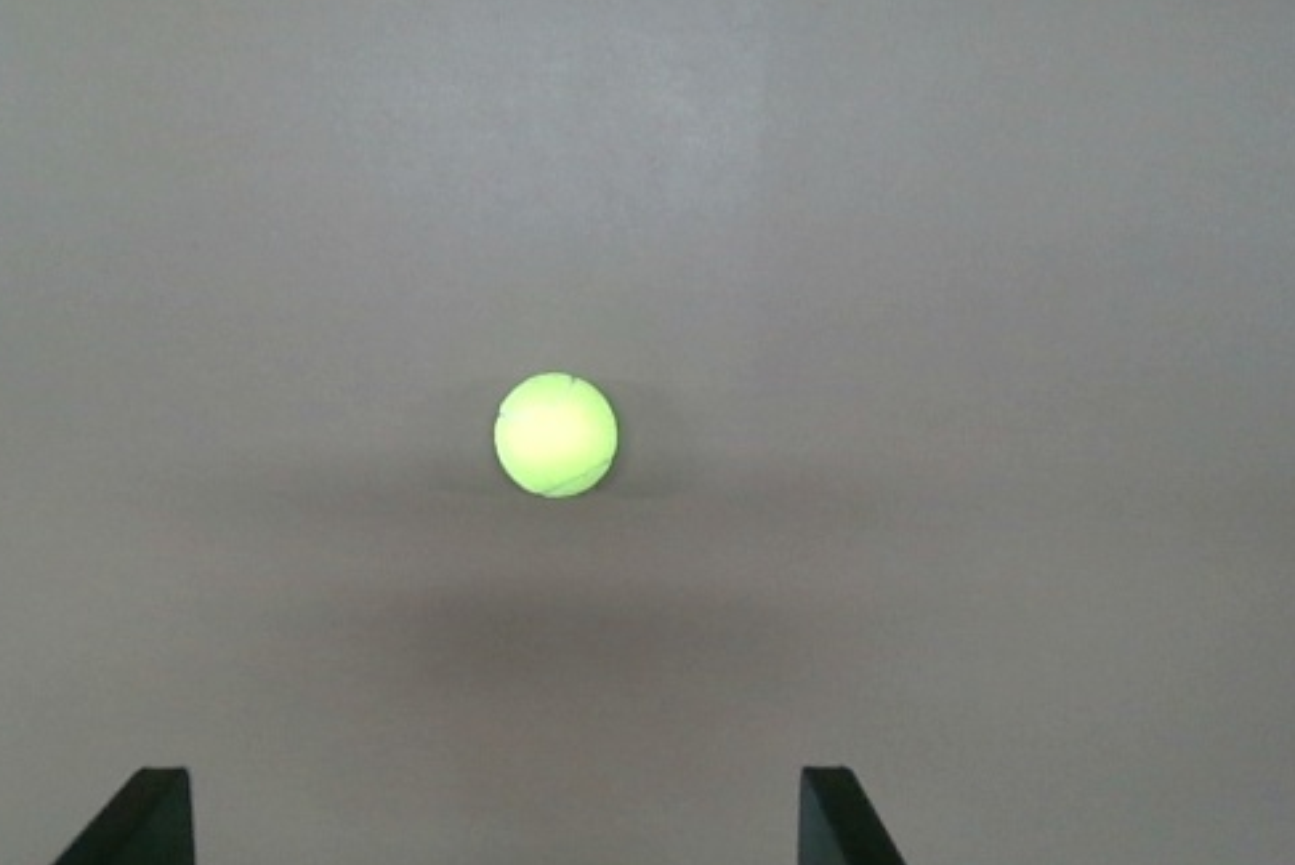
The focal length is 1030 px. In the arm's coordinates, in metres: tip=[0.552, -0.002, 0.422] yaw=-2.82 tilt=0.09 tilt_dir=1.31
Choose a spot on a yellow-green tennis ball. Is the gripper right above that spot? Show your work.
Yellow-green tennis ball: at (559, 435)
Going straight down, the gripper lands at: (579, 397)
Gap right in the image ≈ -0.010 m
Gap up in the image ≈ -0.018 m
Image right, in the arm's axes = (cos(yaw), sin(yaw)) = (cos(-2.82), sin(-2.82)) = (-0.949, -0.316)
Image up, in the arm's axes = (-sin(yaw), cos(yaw)) = (0.316, -0.949)
Move = gap right × image right + gap up × image up = -0.010 × (-0.949, -0.316) + (-0.018) × (0.316, -0.949) = (0.004, 0.020) m
New position = tip + move = (0.552, -0.002) + (0.004, 0.020) = (0.556, 0.018) m
Distance to move = √(0.004² + 0.020²) = 0.02040 m
Lined up (within 0.02 m)? 0.02040 ≥ 0.02, so no
